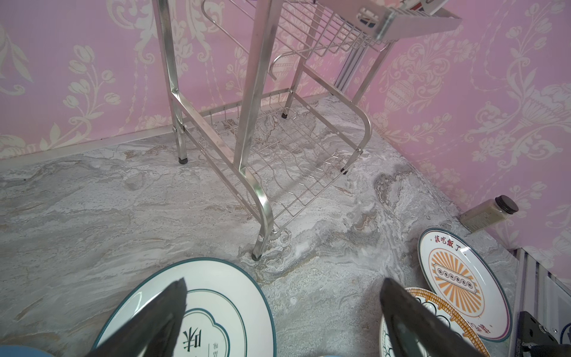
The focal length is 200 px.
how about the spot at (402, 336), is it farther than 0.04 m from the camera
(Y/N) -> Y
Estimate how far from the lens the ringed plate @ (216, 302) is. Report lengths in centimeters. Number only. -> 28.3
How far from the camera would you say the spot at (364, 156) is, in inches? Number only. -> 23.6
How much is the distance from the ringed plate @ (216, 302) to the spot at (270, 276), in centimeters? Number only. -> 8.7
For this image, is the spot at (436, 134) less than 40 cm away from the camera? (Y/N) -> N
